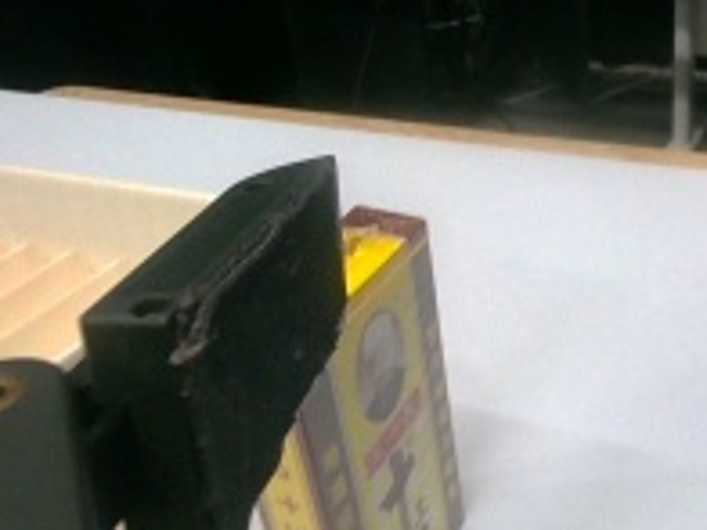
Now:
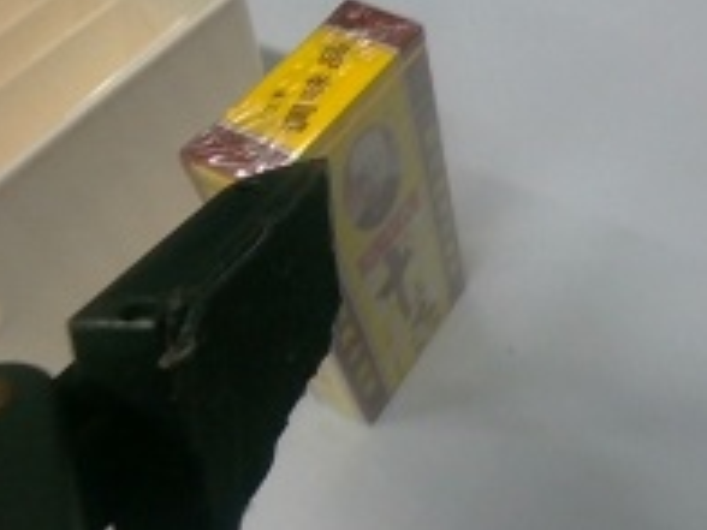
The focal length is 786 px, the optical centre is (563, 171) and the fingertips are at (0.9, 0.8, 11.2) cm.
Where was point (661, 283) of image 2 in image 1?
[664, 495]
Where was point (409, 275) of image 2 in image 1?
[411, 489]
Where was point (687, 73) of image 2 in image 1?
[658, 302]
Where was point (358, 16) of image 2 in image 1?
[368, 217]
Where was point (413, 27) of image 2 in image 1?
[417, 222]
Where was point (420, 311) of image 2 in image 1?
out of view
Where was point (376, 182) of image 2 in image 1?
[385, 369]
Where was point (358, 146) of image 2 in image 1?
[370, 326]
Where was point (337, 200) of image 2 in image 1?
[350, 378]
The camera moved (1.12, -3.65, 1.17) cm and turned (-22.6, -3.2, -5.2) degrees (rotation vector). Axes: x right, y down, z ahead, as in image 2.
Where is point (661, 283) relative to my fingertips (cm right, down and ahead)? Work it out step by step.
Same point in image 1: (664, 495)
Lens distortion: small
Corrected for the turn = (664, 495) rotated by (22.6, 3.2, 5.2) degrees = (686, 179)
Parallax in y = 179 - 283 = -104 px
Pixels from centre = 179 - 171 = 8 px
Depth = (focal length · move down - pixels from centre · move ahead) / parallax = (786 · (-3.65) - 8 · 1.17) / (-104) = (-2868.9 - 9.36) / (-104) = -2878.26 / (-104) = 27.7 cm
Right of the camera = (x - centre x) · depth / focal length = (661 - 563) · 27.7 / 786 = 3.5 cm
Down from the camera = (y - centre y) · depth / focal length = (283 - 171) · 27.7 / 786 = 3.9 cm
From the fingertips = (right, down, depth) - fingertips = (3.5, 3.9, 27.7) - (0.9, 0.8, 11.2) = (2.6, 3.1, 16.5) cm
Would the fingertips close on that exact spot? no
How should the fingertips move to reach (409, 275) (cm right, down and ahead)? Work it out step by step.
Same point in image 1: (411, 489)
Lens distortion: small
Corrected for the turn = (411, 489) rotated by (22.6, 3.2, 5.2) degrees = (453, 150)
Parallax in y = 150 - 275 = -125 px
Pixels from centre = 150 - 171 = -21 px
Depth = (focal length · move down - pixels from centre · move ahead) / parallax = (786 · (-3.65) - (-21) · 1.17) / (-125) = (-2868.9 - (-24.57)) / (-125) = -2844.33 / (-125) = 22.8 cm
Right of the camera = (x - centre x) · depth / focal length = (409 - 563) · 22.8 / 786 = -4.5 cm
Down from the camera = (y - centre y) · depth / focal length = (275 - 171) · 22.8 / 786 = 3.0 cm
From the fingertips = (right, down, depth) - fingertips = (-4.5, 3.0, 22.8) - (0.9, 0.8, 11.2) = (-5.4, 2.2, 11.6) cm
Would the fingertips close on that exact spot? no
